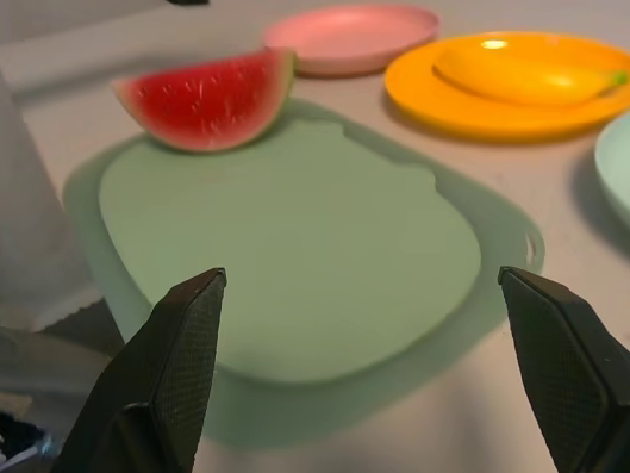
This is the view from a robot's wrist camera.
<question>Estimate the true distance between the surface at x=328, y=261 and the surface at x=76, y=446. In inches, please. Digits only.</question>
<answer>7.5</answer>
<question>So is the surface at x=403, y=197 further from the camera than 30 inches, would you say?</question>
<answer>No.</answer>
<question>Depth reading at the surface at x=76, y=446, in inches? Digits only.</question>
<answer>2.7</answer>
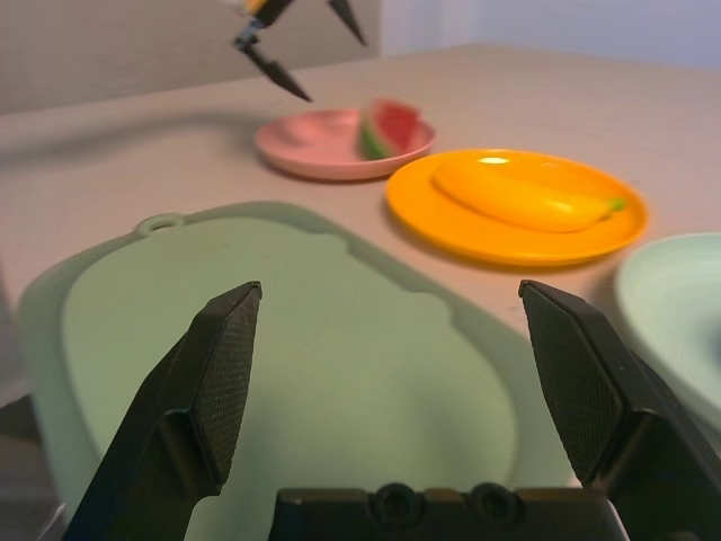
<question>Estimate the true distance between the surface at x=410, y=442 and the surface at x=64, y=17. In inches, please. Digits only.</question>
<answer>33.3</answer>
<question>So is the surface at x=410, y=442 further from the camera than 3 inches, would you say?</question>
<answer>Yes.</answer>
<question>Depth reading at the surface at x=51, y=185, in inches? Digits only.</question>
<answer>16.5</answer>
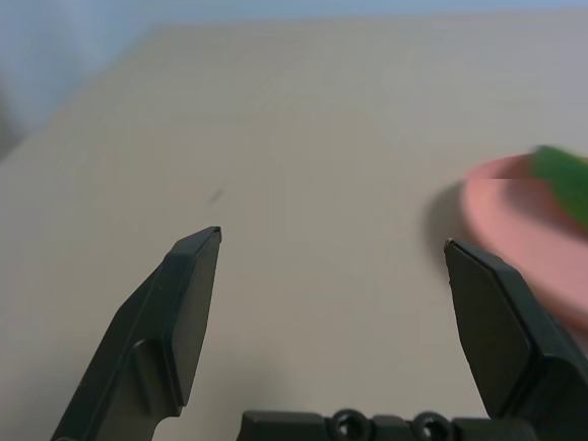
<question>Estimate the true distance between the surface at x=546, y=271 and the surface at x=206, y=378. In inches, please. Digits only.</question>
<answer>7.9</answer>
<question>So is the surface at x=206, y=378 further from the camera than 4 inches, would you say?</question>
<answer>Yes.</answer>
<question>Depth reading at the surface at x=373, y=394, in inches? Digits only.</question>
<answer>7.5</answer>
